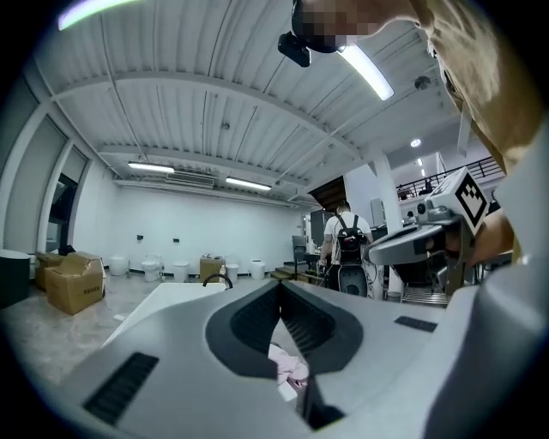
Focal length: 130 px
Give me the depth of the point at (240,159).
Around 2.69 m.
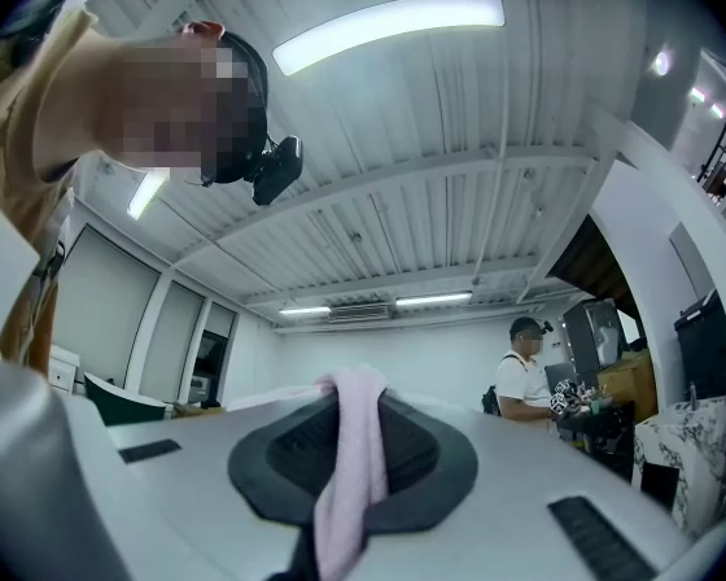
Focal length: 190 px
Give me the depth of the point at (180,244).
Around 2.37 m.
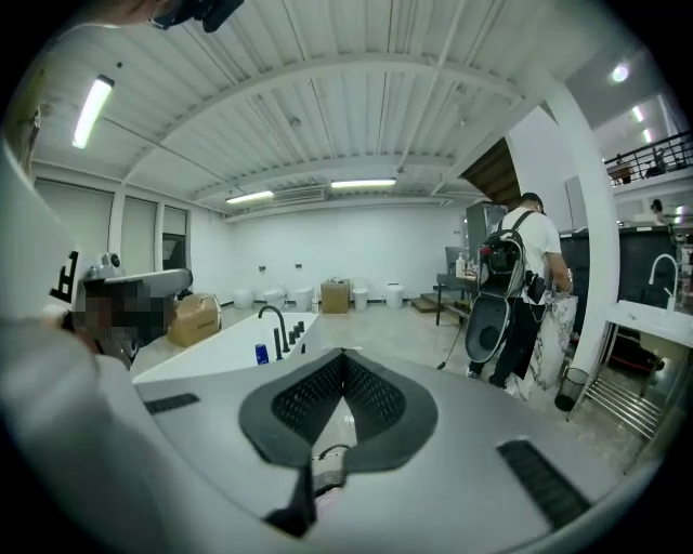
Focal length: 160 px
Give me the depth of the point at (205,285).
Around 3.48 m.
